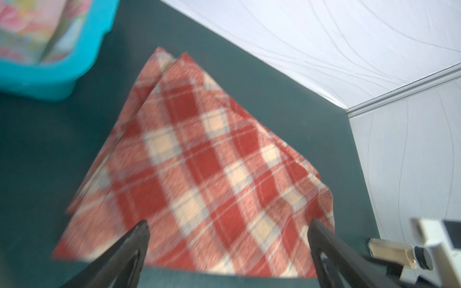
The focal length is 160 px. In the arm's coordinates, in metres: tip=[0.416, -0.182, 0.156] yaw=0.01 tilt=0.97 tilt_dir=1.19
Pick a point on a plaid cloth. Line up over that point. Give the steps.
Plaid cloth: pixel (197, 171)
Going straight down, the gripper lands at: (174, 222)
Error right in the image ~ 0.026 m
Error up in the image ~ 0.063 m
Image right, in the arm's axes = (cos(yaw), sin(yaw)) = (cos(0.01), sin(0.01)) = (1.000, 0.010)
Image up, in the arm's axes = (-sin(yaw), cos(yaw)) = (-0.010, 1.000)
Move = error right * image right + error up * image up = 0.026 * (1.000, 0.010) + 0.063 * (-0.010, 1.000) = (0.025, 0.063) m
New position = tip + move = (0.416, -0.182) + (0.025, 0.063) = (0.441, -0.119) m
Length of the move = sqrt(0.025**2 + 0.063**2) = 0.068 m
Lined up already (within 0.02 m)? 0.068 >= 0.02, so no
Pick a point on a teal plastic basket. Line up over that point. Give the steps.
Teal plastic basket: pixel (45, 82)
Going straight down, the gripper lands at: (174, 222)
Error right in the image ~ -0.115 m
Error up in the image ~ 0.085 m
Image right, in the arm's axes = (cos(yaw), sin(yaw)) = (cos(0.01), sin(0.01)) = (1.000, 0.010)
Image up, in the arm's axes = (-sin(yaw), cos(yaw)) = (-0.010, 1.000)
Move = error right * image right + error up * image up = -0.115 * (1.000, 0.010) + 0.085 * (-0.010, 1.000) = (-0.116, 0.084) m
New position = tip + move = (0.416, -0.182) + (-0.116, 0.084) = (0.300, -0.098) m
Length of the move = sqrt((-0.116)**2 + 0.084**2) = 0.143 m
Lined up already (within 0.02 m)? 0.143 >= 0.02, so no
